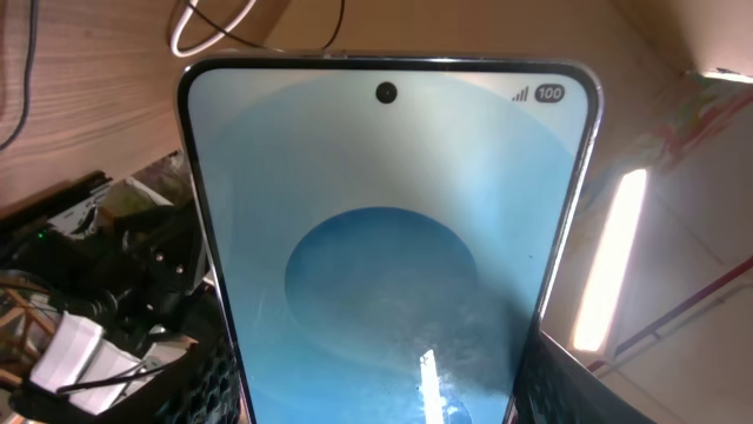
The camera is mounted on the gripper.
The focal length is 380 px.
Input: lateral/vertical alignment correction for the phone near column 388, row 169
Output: right: 0.003 meters / up: 0.049 meters
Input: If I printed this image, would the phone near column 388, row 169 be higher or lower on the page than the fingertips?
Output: higher
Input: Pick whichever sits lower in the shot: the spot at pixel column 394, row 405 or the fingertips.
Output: the spot at pixel column 394, row 405
